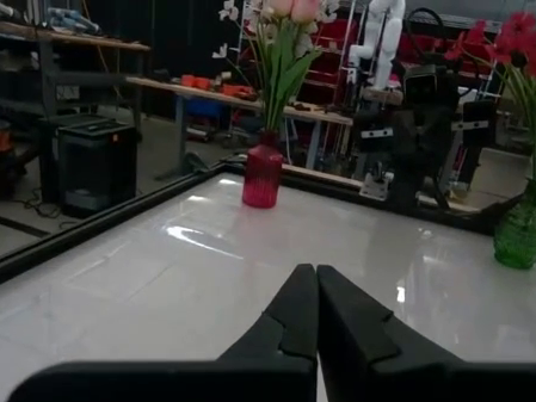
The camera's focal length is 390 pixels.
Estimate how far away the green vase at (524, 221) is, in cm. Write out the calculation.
Real size ≈ 13.2 cm
Endpoints: (518, 268), (531, 180)
Apparent size = √((531 − 518)² + (268 − 180)²) = 89 px
Distance = focal length × real size ÷ apparent size = 390 × 13.2 ÷ 89 = 57.8 cm
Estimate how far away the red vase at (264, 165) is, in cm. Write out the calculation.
Real size ≈ 12.5 cm
Endpoints: (259, 208), (268, 132)
Apparent size = √((268 − 259)² + (208 − 132)²) = 77 px
Distance = focal length × real size ÷ apparent size = 390 × 12.5 ÷ 77 = 63.3 cm
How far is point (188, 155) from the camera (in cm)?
364.9
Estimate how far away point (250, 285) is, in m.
0.43
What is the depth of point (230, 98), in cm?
287.6
